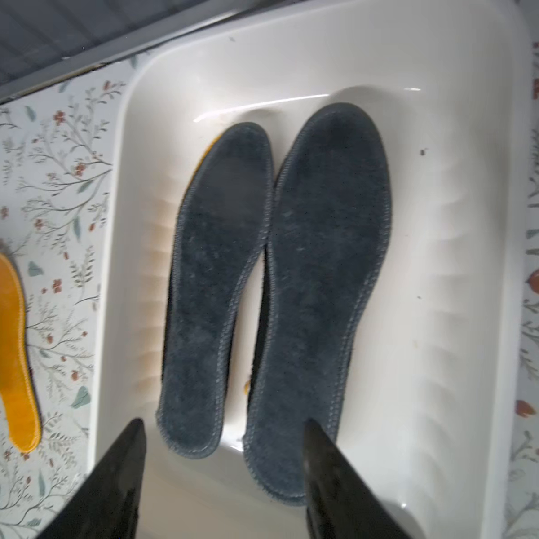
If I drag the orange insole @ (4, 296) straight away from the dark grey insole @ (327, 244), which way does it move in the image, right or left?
left
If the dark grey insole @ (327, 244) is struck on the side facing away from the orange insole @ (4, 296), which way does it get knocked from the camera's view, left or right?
left
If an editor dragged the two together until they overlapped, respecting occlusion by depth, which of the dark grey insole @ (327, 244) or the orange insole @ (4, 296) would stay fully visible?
the dark grey insole
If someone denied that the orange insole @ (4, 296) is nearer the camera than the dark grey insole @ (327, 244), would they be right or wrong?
right
